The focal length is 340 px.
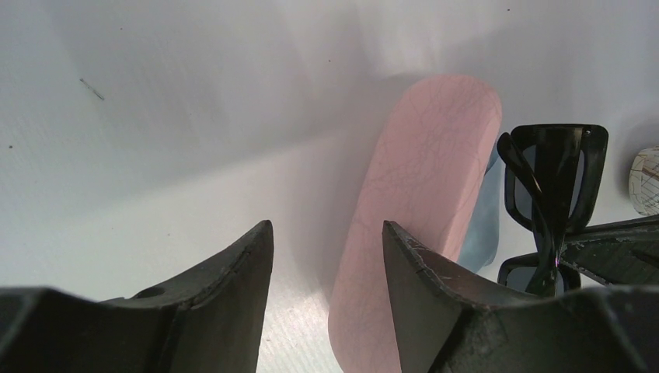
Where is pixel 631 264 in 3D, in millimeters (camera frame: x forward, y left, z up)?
(170, -153, -39)

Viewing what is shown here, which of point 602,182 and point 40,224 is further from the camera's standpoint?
point 602,182

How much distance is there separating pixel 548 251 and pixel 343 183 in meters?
0.119

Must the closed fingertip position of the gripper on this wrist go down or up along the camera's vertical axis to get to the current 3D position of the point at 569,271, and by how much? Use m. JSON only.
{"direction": "down", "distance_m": 0.029}

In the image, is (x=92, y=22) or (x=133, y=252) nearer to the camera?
(x=92, y=22)

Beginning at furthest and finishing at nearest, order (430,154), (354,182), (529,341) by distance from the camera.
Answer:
(354,182), (430,154), (529,341)

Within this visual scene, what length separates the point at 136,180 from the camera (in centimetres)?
17.0

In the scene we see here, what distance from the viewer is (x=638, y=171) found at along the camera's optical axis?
0.271m

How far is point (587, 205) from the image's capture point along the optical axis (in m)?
0.170

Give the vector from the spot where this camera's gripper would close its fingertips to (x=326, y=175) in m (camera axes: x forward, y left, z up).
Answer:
(0.052, 0.002, 0.026)

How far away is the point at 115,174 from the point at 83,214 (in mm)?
25

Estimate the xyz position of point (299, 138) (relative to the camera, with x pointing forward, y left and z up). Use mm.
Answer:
(193, 19, 29)

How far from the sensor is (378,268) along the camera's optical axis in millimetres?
161

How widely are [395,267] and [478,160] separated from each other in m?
0.054

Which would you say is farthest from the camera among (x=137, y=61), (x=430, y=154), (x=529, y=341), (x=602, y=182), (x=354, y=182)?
(x=602, y=182)

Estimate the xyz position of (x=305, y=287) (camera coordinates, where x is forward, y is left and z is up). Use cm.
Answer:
(20.8, 1.6, -6.1)

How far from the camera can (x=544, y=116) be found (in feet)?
0.813

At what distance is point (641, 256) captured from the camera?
0.548 feet

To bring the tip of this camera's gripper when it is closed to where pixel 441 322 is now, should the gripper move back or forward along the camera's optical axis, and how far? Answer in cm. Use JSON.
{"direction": "back", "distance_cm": 8.0}

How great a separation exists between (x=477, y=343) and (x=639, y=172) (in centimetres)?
31.5

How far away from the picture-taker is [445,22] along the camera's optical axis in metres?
0.211

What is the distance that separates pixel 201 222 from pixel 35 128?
0.086m

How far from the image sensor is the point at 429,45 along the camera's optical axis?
0.210 meters

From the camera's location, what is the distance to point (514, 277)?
210 millimetres

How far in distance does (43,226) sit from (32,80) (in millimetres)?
68

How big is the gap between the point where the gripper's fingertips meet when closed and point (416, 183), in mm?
44

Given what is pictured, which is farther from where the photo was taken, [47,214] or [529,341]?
[47,214]
